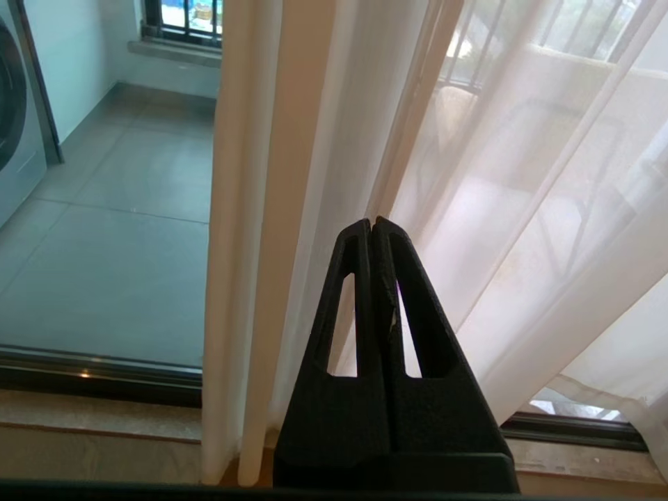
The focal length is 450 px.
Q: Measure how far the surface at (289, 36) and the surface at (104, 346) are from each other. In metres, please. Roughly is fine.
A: The distance separating the surface at (289, 36) and the surface at (104, 346) is roughly 1.12 metres.
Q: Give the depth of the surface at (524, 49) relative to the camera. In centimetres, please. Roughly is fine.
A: The z-distance from the camera to the surface at (524, 49) is 49 centimetres.
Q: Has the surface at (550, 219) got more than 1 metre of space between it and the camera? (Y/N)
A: N
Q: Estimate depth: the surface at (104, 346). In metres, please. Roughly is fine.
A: The distance from the camera to the surface at (104, 346) is 1.19 metres.
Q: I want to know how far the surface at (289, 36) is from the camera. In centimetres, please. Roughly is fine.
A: Along the camera's viewing axis, the surface at (289, 36) is 34 centimetres out.
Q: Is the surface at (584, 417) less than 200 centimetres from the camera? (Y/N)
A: Y
